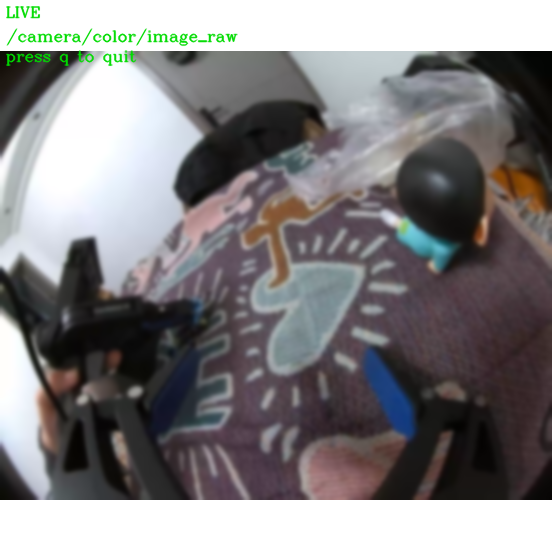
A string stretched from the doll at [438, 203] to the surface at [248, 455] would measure 7.8 in.
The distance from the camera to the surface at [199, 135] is 46.4 in.
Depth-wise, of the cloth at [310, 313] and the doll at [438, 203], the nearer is the doll.
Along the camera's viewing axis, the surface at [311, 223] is 9.1 in out.
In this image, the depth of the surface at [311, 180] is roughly 8.0 in.
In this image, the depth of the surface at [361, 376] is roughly 4.6 in.
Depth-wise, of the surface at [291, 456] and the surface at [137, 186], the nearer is the surface at [291, 456].
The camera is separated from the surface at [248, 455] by 4.7 in.
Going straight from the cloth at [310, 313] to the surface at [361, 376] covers 2.6 in.
